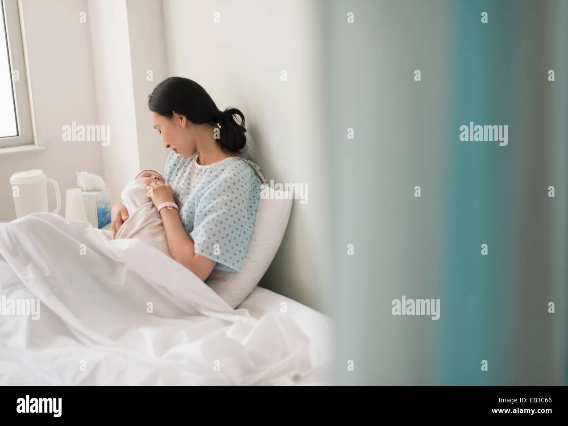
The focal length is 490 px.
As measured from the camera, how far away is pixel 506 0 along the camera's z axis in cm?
38

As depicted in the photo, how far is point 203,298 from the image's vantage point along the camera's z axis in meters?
1.22

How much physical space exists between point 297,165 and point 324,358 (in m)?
0.55

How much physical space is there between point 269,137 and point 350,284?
1.05m

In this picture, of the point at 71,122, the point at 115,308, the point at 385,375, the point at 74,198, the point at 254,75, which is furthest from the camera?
the point at 71,122

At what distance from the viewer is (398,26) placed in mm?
369

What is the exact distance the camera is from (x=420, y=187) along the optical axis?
40cm

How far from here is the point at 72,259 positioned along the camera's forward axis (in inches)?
48.5

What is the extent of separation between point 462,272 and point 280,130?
99 cm

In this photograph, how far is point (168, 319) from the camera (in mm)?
1198

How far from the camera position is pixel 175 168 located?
5.24 feet

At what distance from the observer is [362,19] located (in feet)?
1.22

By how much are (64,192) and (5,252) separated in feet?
4.03

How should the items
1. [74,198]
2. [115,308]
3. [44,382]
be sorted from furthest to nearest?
[74,198]
[115,308]
[44,382]

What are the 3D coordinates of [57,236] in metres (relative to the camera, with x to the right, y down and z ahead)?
(-0.58, 0.06, 1.25)

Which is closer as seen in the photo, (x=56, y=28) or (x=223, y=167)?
(x=223, y=167)

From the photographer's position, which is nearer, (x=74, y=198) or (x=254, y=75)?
(x=254, y=75)

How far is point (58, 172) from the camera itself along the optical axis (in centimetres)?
233

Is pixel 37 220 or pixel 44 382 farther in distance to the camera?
pixel 37 220

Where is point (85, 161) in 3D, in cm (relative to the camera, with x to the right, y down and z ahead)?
(-98, -26, 240)

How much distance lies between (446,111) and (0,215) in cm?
234

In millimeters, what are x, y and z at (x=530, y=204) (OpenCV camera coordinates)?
(207, -7, 408)

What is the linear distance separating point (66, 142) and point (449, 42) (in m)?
2.29
